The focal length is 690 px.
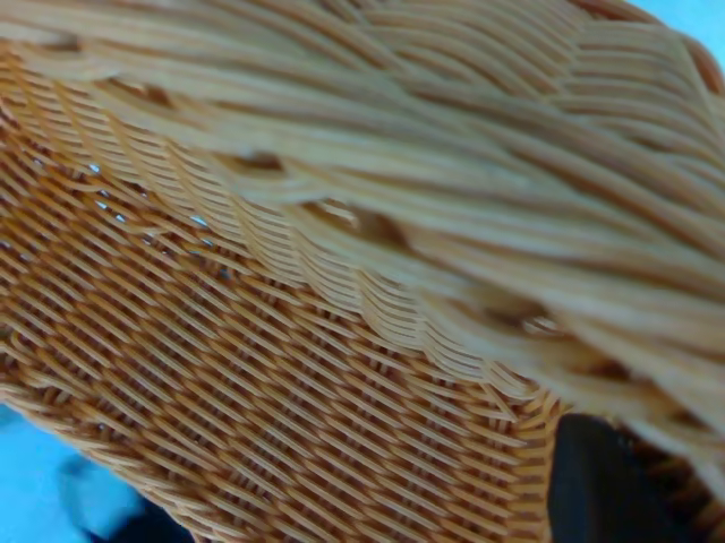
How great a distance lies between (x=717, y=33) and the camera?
0.278 m
